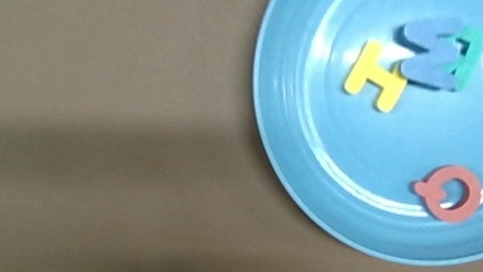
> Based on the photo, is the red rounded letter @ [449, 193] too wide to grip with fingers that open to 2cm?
Yes.
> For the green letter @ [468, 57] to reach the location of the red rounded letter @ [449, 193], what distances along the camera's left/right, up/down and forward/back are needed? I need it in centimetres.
Left by 0.8cm, then down by 7.6cm, then forward by 1.1cm.
